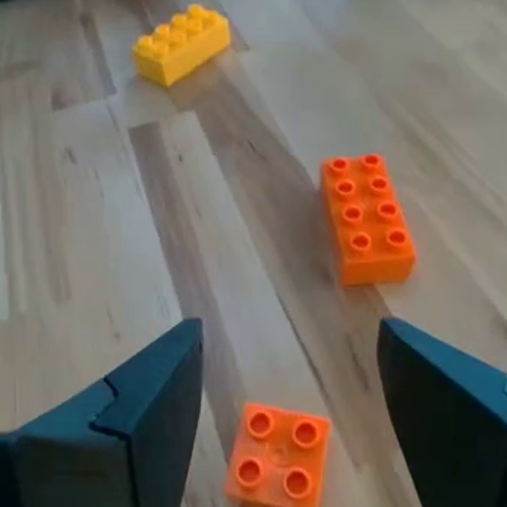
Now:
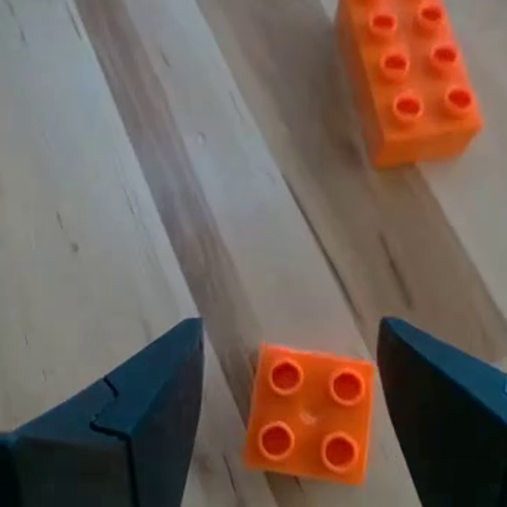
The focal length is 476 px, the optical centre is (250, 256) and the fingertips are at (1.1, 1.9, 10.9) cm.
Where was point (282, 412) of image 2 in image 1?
[255, 450]
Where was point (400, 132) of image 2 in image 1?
[354, 258]
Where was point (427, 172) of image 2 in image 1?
[383, 291]
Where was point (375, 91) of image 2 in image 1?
[339, 231]
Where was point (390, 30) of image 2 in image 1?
[349, 192]
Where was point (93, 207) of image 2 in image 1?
[134, 308]
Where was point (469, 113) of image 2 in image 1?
[404, 247]
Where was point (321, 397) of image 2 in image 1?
[285, 440]
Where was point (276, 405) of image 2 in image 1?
[251, 444]
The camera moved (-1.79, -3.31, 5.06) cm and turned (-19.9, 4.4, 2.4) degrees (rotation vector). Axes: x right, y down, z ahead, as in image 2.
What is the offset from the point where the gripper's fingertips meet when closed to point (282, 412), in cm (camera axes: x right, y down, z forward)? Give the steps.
Match in image 1: (255, 450)
Lens distortion: small
With the camera's turn undone = (255, 450) rotated by (19.9, -4.4, -2.4) degrees = (223, 275)
Shift in y = 275 − 412 = -137 px
Pixels from centre = 275 − 256 = 19 px
Depth = (focal length × move down − pixels from centre × move ahead) ÷ shift = (476 × (-3.31) − 19 × 5.06) ÷ (-137) = (-1575.56 − 96.14) ÷ (-137) = -1671.7 ÷ (-137) = 12.2 cm
Right of the camera = (x − centre x) × depth ÷ focal length = (282 − 250) × 12.2 ÷ 476 = 0.8 cm
Down from the camera = (y − centre y) × depth ÷ focal length = (412 − 256) × 12.2 ÷ 476 = 4.0 cm
From the fingertips = (right, down, depth) − fingertips = (0.8, 4.0, 12.2) − (1.1, 1.9, 10.9) = (-0.3, 2.1, 1.3) cm
Is that point where the fingertips would close? no
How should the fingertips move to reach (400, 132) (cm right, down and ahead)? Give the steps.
Match in image 1: (354, 258)
Lens distortion: small
With the camera's turn undone = (354, 258) rotated by (19.9, -4.4, -2.4) degrees = (318, 83)
Shift in x = 318 − 400 = -82 px
Pixels from centre = 318 − 250 = 68 px
Depth = (focal length × move right − pixels from centre × move ahead) ÷ shift = (476 × (-1.79) − 68 × 5.06) ÷ (-82) = (-852.04 − 344.08) ÷ (-82) = -1196.12 ÷ (-82) = 14.6 cm
Right of the camera = (x − centre x) × depth ÷ focal length = (400 − 250) × 14.6 ÷ 476 = 4.6 cm
Down from the camera = (y − centre y) × depth ÷ focal length = (132 − 256) × 14.6 ÷ 476 = -3.8 cm
From the fingertips = (right, down, depth) − fingertips = (4.6, -3.8, 14.6) − (1.1, 1.9, 10.9) = (3.5, -5.7, 3.7) cm
Is that point where the fingertips would close? no
